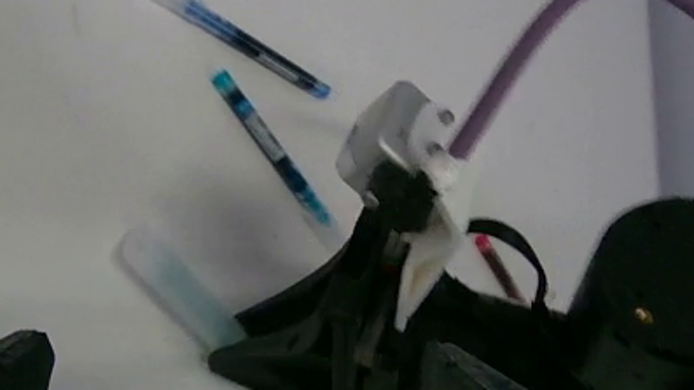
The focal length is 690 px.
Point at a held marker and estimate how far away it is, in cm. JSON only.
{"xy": [168, 287], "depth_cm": 35.7}
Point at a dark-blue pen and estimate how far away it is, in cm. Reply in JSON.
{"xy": [233, 30], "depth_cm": 38.7}
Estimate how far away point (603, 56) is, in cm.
72.6
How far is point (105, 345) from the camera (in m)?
0.332
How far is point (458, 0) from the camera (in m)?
0.551
